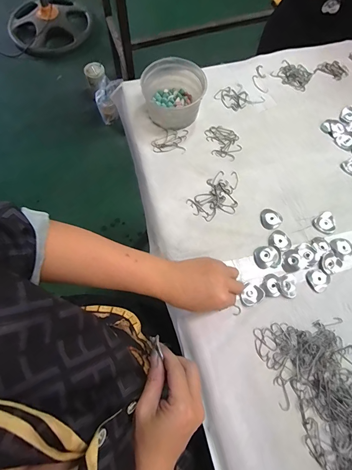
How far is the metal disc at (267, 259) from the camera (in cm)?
47.6
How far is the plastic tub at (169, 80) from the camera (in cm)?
54.4
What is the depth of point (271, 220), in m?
0.496
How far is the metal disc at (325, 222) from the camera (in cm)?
49.4
